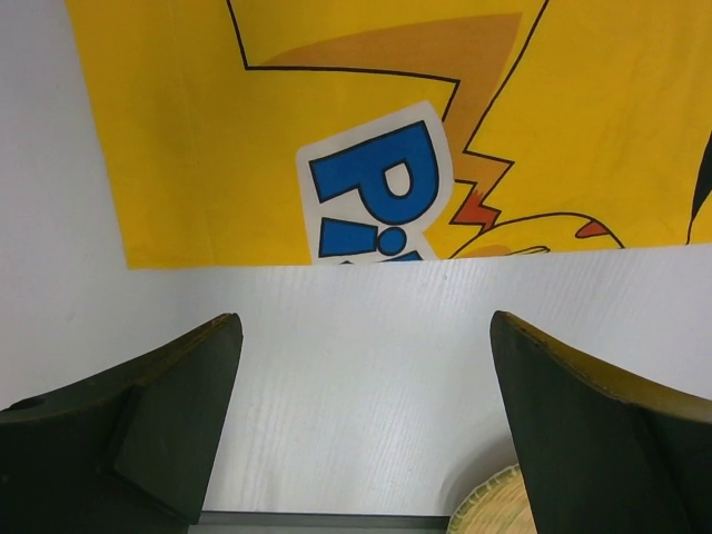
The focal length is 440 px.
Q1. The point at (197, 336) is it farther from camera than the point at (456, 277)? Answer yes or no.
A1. No.

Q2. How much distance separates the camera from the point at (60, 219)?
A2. 22.1 cm.

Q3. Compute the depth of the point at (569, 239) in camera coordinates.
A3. 26.1 cm.

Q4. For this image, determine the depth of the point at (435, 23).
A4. 20.2 cm.

